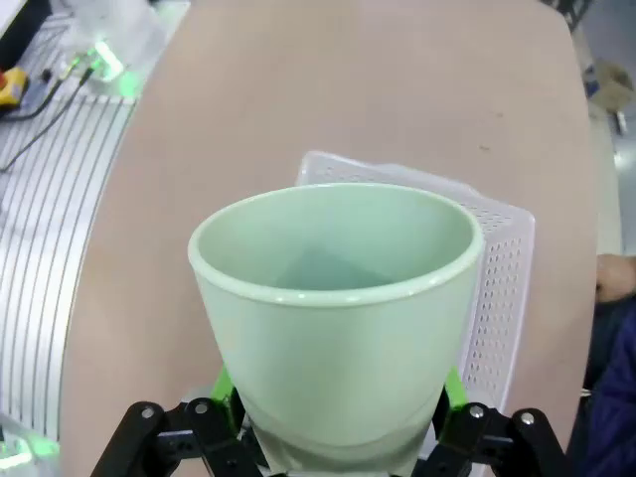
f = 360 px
closer: the spot at pixel (162,342) or the cup at pixel (332,318)	The cup at pixel (332,318).
the spot at pixel (233,29) depth value	39.5 cm.
range to the spot at pixel (162,309)	32.7 cm.
3D dist the spot at pixel (434,159) to the cup at pixel (332,318)	34.5 cm.
sensor-to-spot at pixel (434,159) distance	37.0 cm.
